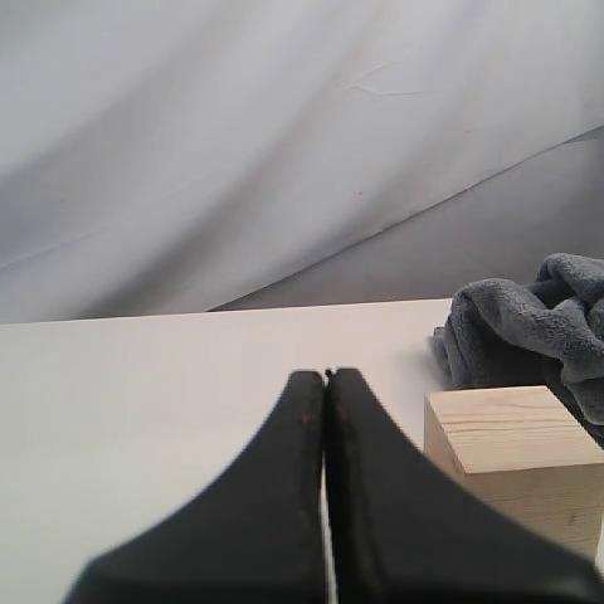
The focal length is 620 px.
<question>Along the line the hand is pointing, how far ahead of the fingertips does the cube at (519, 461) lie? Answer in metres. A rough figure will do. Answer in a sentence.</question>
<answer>The gripper's remaining advance to be level with the cube at (519, 461) is 0.10 metres.</answer>
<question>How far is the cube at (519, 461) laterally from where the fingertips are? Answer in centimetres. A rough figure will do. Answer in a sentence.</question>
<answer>To line the gripper up with the cube at (519, 461), it needs to move 8 centimetres to the right.</answer>
